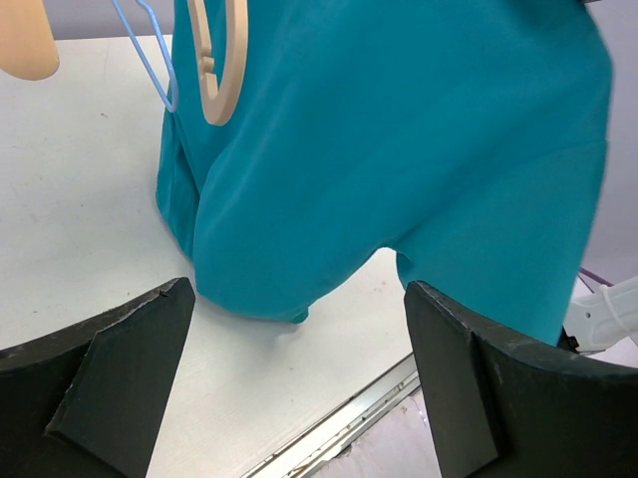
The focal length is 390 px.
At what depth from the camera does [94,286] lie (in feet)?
1.512

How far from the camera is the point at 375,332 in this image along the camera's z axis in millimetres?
563

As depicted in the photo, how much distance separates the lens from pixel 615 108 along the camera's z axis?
0.634m

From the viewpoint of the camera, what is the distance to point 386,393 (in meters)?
0.523

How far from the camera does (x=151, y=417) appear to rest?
11.5cm

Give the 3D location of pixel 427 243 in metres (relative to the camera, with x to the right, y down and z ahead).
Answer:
(0.085, 0.000, 0.286)

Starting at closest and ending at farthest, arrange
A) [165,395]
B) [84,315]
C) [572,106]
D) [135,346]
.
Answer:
[135,346] → [165,395] → [572,106] → [84,315]

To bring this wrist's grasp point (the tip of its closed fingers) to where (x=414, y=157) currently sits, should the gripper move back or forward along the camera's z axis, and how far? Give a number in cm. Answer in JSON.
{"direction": "forward", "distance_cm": 10.6}

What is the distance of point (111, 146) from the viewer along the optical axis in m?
0.560

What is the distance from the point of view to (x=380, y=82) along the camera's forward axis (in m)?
0.243

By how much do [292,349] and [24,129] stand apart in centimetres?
46.8

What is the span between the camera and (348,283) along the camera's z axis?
1.927ft

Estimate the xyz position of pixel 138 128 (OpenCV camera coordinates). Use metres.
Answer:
(-0.263, -0.173, 0.591)

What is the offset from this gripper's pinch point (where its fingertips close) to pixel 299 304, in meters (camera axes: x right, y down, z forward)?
(-0.007, 0.049, 0.268)

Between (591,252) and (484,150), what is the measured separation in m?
0.665

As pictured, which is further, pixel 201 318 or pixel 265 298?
pixel 201 318

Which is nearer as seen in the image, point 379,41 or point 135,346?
point 135,346

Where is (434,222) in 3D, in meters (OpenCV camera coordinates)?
(0.087, -0.014, 0.278)

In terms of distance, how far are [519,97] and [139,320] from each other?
0.222 m

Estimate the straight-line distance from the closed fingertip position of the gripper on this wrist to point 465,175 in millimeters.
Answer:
157

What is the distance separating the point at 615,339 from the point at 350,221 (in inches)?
15.01

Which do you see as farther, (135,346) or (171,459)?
(171,459)

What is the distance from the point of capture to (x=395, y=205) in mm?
277

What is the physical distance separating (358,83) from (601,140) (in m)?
0.144

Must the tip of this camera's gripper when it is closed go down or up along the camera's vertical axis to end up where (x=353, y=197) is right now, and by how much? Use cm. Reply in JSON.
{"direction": "up", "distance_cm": 5.0}

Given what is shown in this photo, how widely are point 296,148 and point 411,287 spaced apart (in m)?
0.176

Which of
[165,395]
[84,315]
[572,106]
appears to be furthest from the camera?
[84,315]
